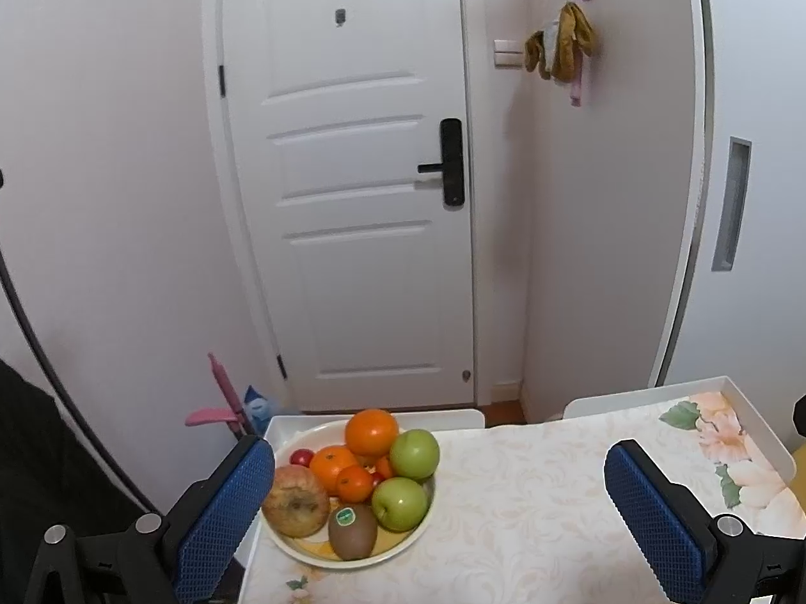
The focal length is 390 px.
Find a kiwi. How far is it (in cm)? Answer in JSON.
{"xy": [353, 530], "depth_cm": 31.7}
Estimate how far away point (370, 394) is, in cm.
153.1
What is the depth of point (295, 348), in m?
1.400
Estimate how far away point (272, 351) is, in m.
1.389
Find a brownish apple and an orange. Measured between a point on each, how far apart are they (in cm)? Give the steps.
Brownish apple: pixel (295, 501), depth ≈ 32.1 cm
Orange: pixel (371, 433), depth ≈ 40.0 cm
Difference across the image ≈ 7.9 cm
Depth difference = 40.0 − 32.1 = 7.9 cm
Straight-line distance = √(difference across the image² + depth difference²) = √(7.9² + 7.9²) = 11.2 cm
